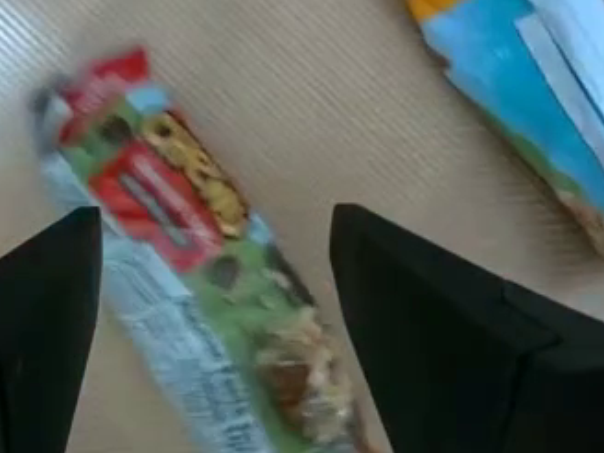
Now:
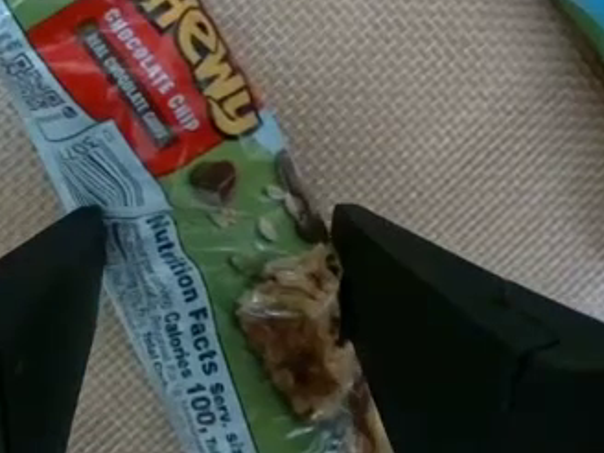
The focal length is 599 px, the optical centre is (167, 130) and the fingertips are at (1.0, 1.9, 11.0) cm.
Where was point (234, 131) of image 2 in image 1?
[234, 233]
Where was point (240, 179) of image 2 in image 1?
[241, 267]
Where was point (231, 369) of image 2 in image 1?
[254, 411]
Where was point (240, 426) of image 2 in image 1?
[266, 451]
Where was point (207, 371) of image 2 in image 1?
[236, 414]
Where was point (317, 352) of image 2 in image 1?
[316, 390]
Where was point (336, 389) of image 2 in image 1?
[334, 417]
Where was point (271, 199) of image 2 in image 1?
[266, 279]
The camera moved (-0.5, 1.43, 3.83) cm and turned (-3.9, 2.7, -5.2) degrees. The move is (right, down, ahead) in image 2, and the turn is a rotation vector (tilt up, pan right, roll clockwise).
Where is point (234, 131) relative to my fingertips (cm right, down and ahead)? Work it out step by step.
In image 1: (234, 233)
Lens distortion: small
Corrected for the turn = (234, 233) rotated by (3.9, -2.7, 5.2) degrees = (197, 195)
Parallax in y = 195 - 131 = 64 px
Pixels from centre = 195 - 130 = 65 px
Depth = (focal length * move down - pixels from centre * move ahead) / parallax = (599 * 1.43 - 65 * 3.83) / 64 = (856.57 - 248.95) / 64 = 607.62 / 64 = 9.5 cm
Right of the camera = (x - centre x) * depth / focal length = (234 - 167) * 9.5 / 599 = 1.1 cm
Down from the camera = (y - centre y) * depth / focal length = (131 - 130) * 9.5 / 599 = 0.0 cm
From the fingertips = (right, down, depth) - fingertips = (1.1, 0.0, 9.5) - (1.0, 1.9, 11.0) = (0.1, -1.9, -1.5) cm
Between the fingers? no
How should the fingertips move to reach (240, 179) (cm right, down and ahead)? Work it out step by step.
In image 1: (241, 267)
Lens distortion: small
Corrected for the turn = (241, 267) rotated by (3.9, -2.7, 5.2) degrees = (201, 229)
Parallax in y = 229 - 179 = 50 px
Pixels from centre = 229 - 130 = 99 px
Depth = (focal length * move down - pixels from centre * move ahead) / parallax = (599 * 1.43 - 99 * 3.83) / 50 = (856.57 - 379.17) / 50 = 477.4 / 50 = 9.5 cm
Right of the camera = (x - centre x) * depth / focal length = (240 - 167) * 9.5 / 599 = 1.2 cm
Down from the camera = (y - centre y) * depth / focal length = (179 - 130) * 9.5 / 599 = 0.8 cm
From the fingertips = (right, down, depth) - fingertips = (1.2, 0.8, 9.5) - (1.0, 1.9, 11.0) = (0.2, -1.1, -1.5) cm
Between the fingers? maybe
